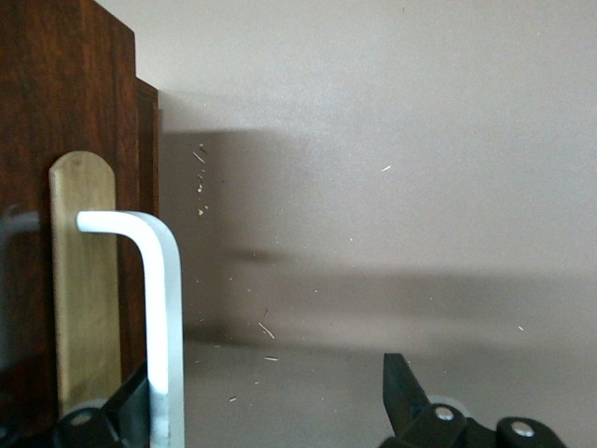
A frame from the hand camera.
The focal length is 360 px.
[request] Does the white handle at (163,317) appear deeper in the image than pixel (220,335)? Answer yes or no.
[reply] no
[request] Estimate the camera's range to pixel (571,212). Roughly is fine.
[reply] 0.23m
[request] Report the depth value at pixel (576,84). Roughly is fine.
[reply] 0.23m
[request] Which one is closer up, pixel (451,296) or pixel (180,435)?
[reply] pixel (180,435)
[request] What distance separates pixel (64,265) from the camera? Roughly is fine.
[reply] 0.12m
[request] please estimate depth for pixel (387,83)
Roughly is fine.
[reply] 0.25m
